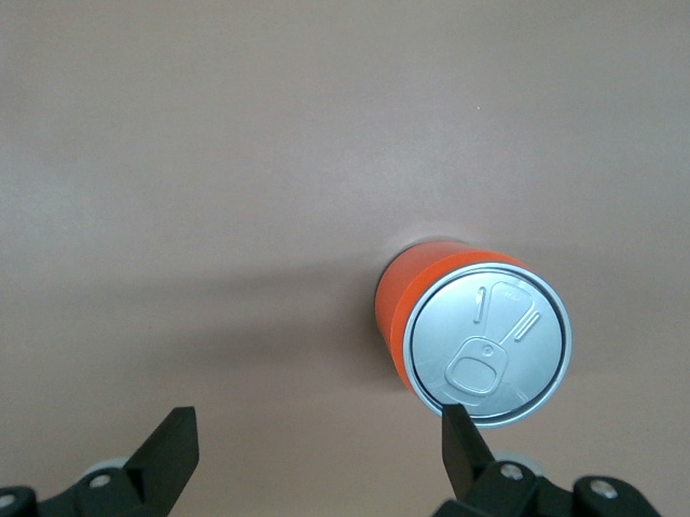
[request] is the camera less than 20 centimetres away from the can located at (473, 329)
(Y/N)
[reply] N
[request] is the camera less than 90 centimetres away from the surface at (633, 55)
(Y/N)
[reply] Y
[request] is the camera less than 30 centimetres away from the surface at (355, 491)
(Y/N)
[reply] N
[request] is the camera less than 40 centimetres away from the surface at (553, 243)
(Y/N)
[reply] N
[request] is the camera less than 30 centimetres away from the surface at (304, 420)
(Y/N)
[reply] N
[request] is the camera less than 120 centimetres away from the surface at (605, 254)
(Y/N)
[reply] Y
